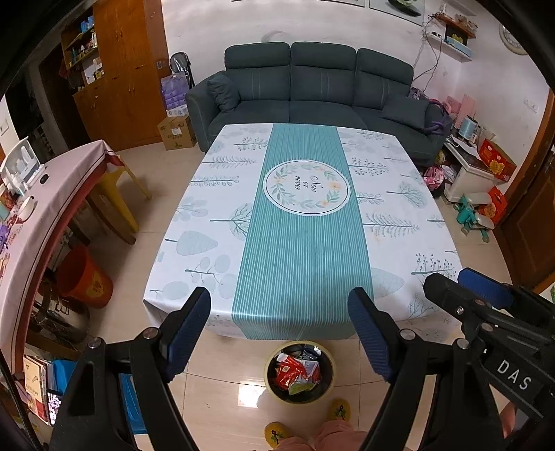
Query: Looking at this photo, is the spot at (361, 140) farther from the camera than the yellow stool near (118, 194)?
Result: no
Query: Tell me how far into the scene the wreath medallion near (306, 186) sits, measured from the camera. I need it in centimeters.
Result: 48.7
Query: distance from camera to the spot at (241, 77)? I need it in centimeters.
Result: 149.5
Query: Which is farther away in this picture, the round bin near (299, 373) or the dark three-seat sofa near (312, 90)?
Result: dark three-seat sofa
Query: camera to the spot at (127, 382) distance pls
I need it in centimeters.
Result: 60.3
Query: what depth is the spot at (366, 69) at
I need it in centimeters.
Result: 134.9
